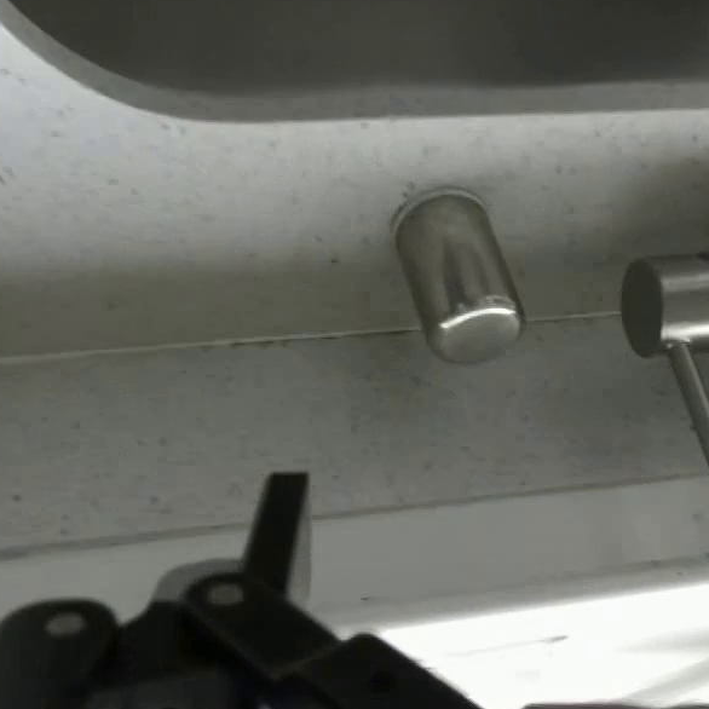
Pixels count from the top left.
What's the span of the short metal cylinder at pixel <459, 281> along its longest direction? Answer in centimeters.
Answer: Around 7.8 cm, longest side.
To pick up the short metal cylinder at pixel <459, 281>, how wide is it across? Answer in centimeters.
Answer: About 4.1 cm across.
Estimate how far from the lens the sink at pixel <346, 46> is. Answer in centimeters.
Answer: I'd say 37.8 cm.
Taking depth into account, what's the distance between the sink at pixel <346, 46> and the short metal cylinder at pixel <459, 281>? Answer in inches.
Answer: About 4.5 in, straight-line.
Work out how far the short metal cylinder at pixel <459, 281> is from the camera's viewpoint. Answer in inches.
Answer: Depth: 14.3 in.
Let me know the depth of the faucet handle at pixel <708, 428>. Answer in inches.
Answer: 14.0 in or so.
